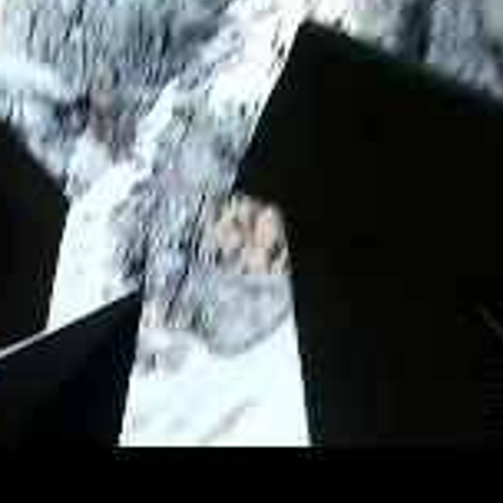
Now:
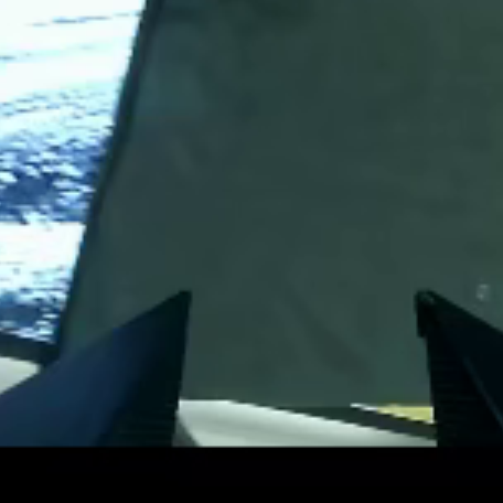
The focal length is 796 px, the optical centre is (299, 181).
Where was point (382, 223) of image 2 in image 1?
out of view
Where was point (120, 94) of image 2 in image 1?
out of view
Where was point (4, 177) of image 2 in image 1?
out of view
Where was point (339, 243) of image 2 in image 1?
out of view
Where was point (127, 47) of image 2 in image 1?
out of view
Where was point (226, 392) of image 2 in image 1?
out of view
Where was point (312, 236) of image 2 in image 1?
out of view
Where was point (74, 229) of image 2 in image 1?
out of view
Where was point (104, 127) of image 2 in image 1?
out of view
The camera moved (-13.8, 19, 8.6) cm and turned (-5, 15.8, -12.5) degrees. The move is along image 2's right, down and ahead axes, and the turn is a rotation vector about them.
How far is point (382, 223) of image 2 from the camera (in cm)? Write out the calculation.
Match in image 1: out of view, so can't triangulate
Depth ~ 32.9 cm
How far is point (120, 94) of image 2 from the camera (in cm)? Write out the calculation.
Match in image 1: out of view, so can't triangulate
Depth ~ 28.0 cm
